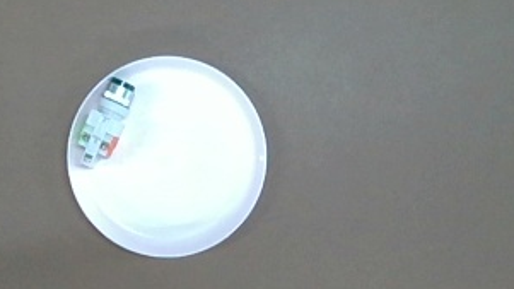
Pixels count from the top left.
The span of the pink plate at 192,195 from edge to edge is 18.5 centimetres.
